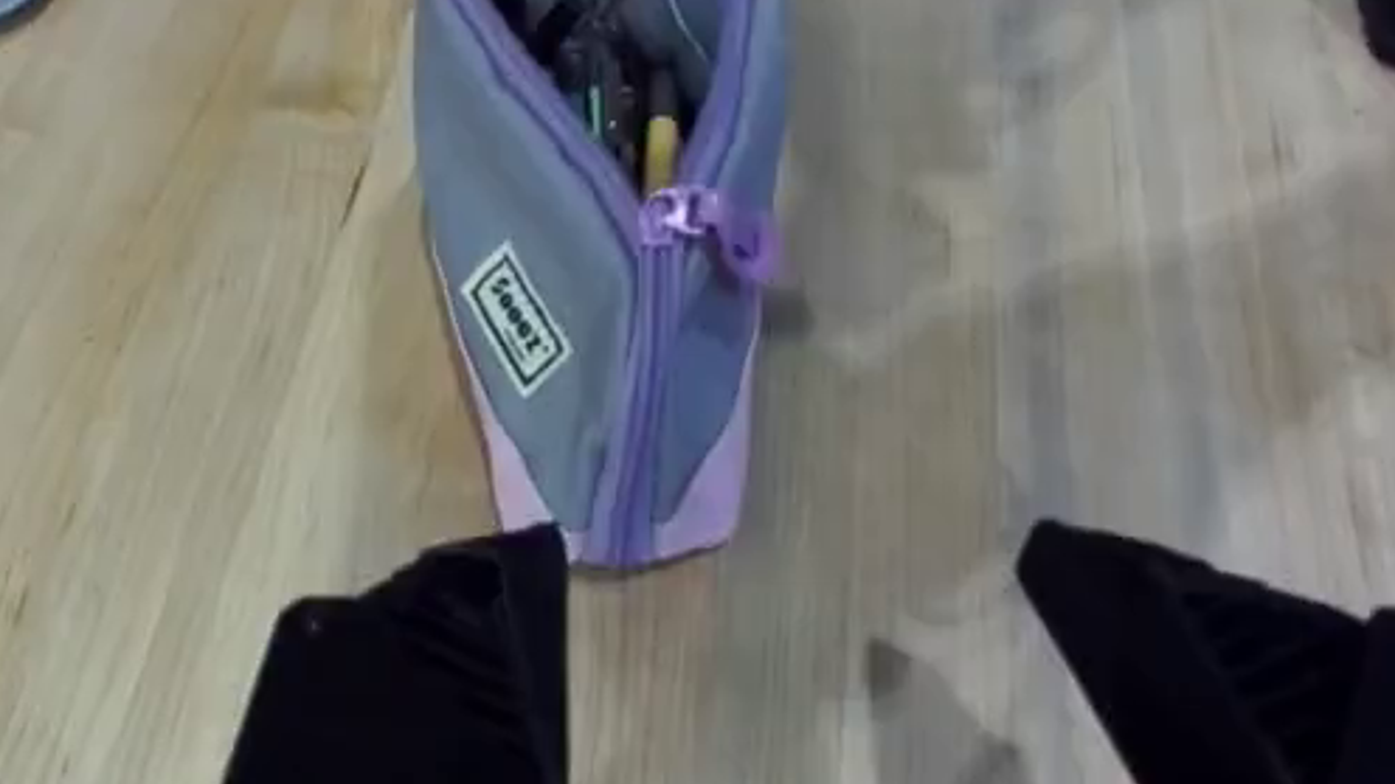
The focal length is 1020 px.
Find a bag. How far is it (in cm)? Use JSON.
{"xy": [600, 276], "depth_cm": 25.3}
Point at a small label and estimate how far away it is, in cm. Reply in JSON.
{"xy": [524, 332], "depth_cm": 27.6}
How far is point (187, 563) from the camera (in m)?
0.304
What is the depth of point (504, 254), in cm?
27.5
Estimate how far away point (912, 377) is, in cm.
34.1
